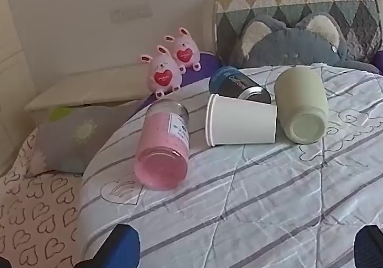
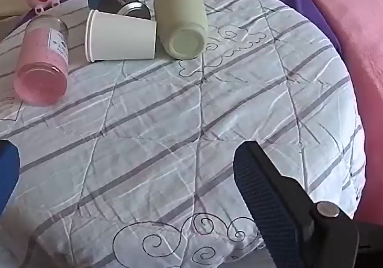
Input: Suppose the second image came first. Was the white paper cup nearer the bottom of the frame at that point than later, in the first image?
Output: No
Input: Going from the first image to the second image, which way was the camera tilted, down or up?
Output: Down
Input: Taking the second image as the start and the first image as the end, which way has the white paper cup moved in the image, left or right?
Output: Right
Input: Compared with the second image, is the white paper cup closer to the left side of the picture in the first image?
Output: No
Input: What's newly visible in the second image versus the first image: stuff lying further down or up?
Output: Down
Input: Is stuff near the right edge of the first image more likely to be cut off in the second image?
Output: No
